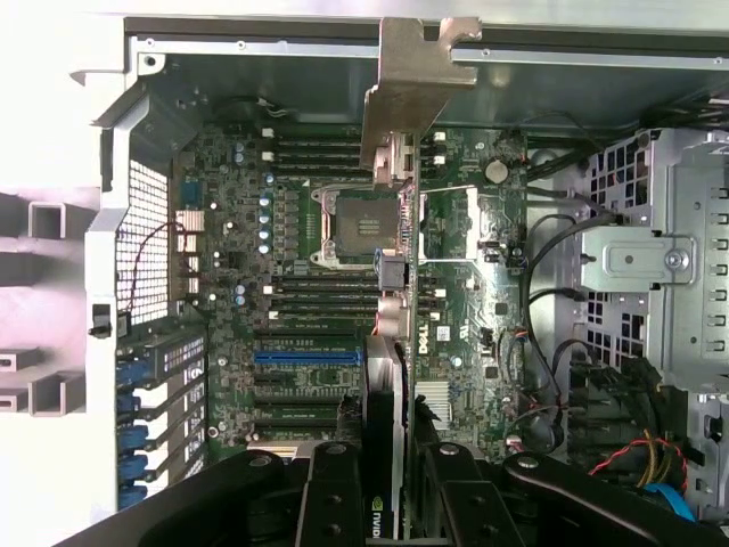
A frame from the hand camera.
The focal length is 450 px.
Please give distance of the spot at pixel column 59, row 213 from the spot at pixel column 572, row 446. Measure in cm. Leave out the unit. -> 47.2
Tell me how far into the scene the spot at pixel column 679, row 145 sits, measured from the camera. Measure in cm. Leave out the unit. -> 32.9
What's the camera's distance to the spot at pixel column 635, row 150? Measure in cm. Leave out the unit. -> 35.0
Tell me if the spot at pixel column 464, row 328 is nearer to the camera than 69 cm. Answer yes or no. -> Yes
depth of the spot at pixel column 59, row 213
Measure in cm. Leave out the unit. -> 38.2
